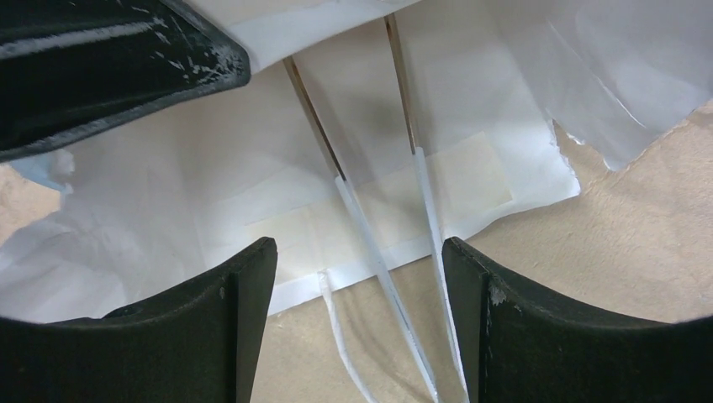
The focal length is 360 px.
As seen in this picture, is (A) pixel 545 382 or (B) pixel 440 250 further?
(B) pixel 440 250

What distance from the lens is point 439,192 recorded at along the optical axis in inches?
8.39

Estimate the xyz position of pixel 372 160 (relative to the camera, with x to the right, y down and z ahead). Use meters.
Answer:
(0.006, -0.028, 0.221)

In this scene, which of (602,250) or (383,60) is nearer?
(602,250)

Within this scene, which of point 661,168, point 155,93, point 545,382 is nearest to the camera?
point 545,382

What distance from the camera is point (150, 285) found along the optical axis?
0.160m

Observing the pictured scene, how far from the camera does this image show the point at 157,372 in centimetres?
6.5

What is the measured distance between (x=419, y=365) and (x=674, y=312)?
13.5 cm

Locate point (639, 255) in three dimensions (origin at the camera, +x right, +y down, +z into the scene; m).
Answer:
(0.146, 0.026, 0.189)

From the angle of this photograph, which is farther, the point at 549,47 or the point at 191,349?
the point at 549,47

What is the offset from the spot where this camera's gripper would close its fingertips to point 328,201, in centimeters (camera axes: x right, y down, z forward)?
(-2.0, -1.9, 7.6)

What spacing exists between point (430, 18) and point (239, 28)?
0.140 meters

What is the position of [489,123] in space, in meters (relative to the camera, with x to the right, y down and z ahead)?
(0.073, -0.048, 0.210)

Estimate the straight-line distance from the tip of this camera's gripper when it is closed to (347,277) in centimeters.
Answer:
7.6

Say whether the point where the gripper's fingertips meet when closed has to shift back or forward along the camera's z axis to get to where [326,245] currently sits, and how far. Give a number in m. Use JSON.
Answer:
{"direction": "forward", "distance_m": 0.075}

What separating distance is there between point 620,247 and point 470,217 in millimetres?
79

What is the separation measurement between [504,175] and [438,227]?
0.047 m

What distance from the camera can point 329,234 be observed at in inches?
8.83

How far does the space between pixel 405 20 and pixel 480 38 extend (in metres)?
0.046

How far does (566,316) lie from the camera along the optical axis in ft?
0.232

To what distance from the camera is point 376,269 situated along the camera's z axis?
217 mm

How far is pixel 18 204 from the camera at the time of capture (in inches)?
11.02

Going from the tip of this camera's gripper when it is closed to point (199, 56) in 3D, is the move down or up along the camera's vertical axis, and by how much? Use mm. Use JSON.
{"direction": "up", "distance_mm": 63}

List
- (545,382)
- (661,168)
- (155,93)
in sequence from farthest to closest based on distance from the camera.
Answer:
(661,168), (155,93), (545,382)

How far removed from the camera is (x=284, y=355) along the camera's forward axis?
0.741 feet

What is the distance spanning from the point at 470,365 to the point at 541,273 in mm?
105

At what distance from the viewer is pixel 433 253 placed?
0.689 ft
